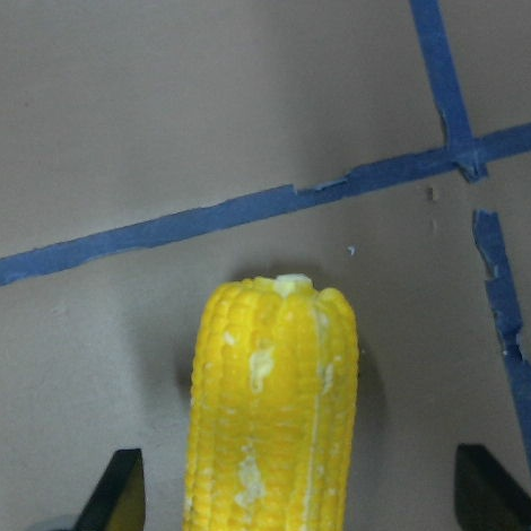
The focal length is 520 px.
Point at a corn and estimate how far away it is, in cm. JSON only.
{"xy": [276, 360], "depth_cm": 14.5}
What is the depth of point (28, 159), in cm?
19.3
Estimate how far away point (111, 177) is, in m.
0.193
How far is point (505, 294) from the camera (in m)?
0.189
